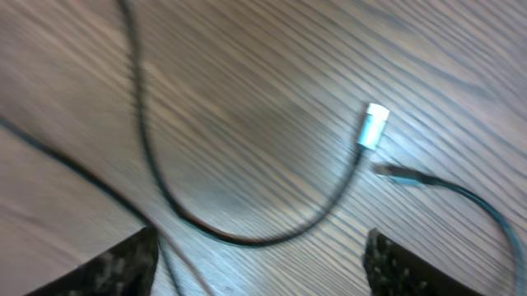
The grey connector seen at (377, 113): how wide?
Probably around 1.4 cm.
